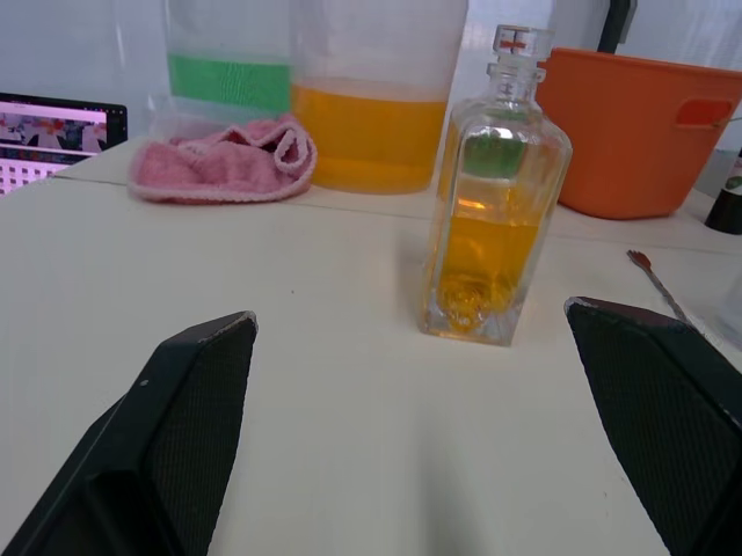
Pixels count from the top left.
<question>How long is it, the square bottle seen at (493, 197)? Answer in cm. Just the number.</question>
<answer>16.1</answer>
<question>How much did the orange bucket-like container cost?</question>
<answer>The photo doesn't show the price of the orange container, so I can't tell.</answer>
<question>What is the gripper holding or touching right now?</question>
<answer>The gripper isn't holding anything; its dark jaws are open and empty.</answer>
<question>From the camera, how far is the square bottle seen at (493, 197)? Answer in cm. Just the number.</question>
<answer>22.6</answer>
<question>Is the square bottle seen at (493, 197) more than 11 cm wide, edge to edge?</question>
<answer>No.</answer>
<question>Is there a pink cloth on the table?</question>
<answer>Yes, there is.</answer>
